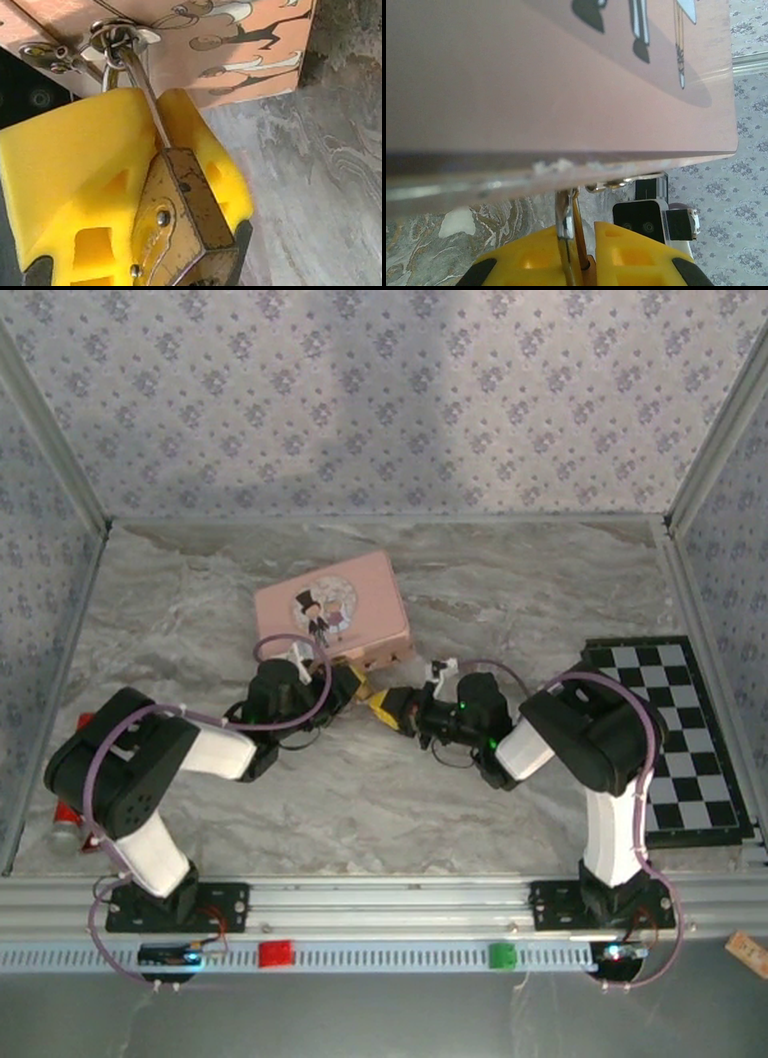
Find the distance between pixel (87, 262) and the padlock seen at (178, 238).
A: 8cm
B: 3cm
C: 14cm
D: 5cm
B

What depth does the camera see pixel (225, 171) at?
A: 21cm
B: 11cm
B

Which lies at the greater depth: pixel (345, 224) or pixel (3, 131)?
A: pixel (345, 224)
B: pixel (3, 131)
A

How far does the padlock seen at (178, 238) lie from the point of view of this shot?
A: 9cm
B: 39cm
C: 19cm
A

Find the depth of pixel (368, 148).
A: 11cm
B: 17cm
B

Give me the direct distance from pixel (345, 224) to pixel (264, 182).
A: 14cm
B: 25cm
A

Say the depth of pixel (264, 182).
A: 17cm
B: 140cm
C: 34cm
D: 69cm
C

